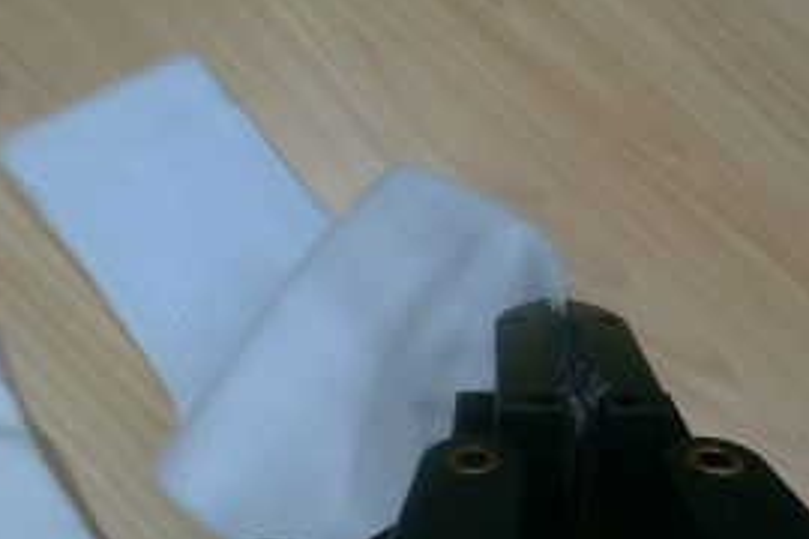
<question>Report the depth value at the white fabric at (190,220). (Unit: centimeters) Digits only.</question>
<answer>21.0</answer>
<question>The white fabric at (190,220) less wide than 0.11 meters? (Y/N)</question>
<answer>Y</answer>
